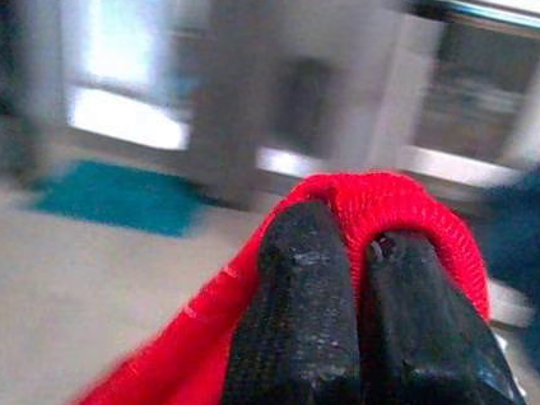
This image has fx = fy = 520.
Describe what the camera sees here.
A black gripper is holding a piece of red knitted fabric close to the camera. Behind it is a blurry room with a pale floor, a teal mat and bright glass panels that look like doors or windows.

distance from the red cloth at (x=415, y=214) to the point at (x=269, y=273)?
2.6 centimetres

What's the z-distance of the red cloth at (x=415, y=214) from the camera?
7.9 centimetres

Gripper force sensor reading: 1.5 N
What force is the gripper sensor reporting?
1.5 N

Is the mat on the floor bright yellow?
No, it's teal.

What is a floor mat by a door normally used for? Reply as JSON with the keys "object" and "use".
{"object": "floor mat", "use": "wiping shoes and keeping the floor clean"}

From the camera's point of view, which is nearer: the point at (x=210, y=352) or the point at (x=409, y=227)?
The point at (x=409, y=227)

